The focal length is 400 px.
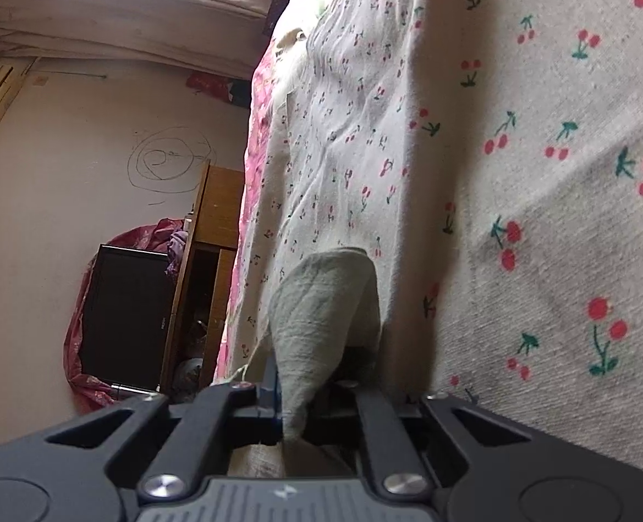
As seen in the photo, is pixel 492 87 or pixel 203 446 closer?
pixel 203 446

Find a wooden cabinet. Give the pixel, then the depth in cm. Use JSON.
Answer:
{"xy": [208, 257], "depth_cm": 148.5}

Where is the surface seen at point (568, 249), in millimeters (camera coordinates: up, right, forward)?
(3, 65, 93)

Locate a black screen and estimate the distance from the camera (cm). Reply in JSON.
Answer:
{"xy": [125, 317], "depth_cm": 159.9}

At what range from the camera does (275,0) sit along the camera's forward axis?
1.637 m

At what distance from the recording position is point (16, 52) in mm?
1954

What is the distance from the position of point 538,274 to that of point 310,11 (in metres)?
0.579

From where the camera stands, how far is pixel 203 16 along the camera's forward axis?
1.872 metres

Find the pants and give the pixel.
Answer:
[323, 306]

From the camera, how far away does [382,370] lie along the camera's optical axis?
14.6cm

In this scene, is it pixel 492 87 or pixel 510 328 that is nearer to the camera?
pixel 510 328

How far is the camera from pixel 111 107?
2.118 metres

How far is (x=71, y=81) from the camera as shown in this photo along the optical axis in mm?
2094

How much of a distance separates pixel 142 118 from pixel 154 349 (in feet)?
4.610

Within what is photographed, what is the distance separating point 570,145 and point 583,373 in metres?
0.061

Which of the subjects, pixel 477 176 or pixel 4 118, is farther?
pixel 4 118

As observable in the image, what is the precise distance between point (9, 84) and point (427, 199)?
2838 millimetres

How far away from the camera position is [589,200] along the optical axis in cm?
8.7

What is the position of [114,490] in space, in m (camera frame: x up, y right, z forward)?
(-0.035, -0.031, 0.050)

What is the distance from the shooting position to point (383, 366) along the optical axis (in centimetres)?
14.6
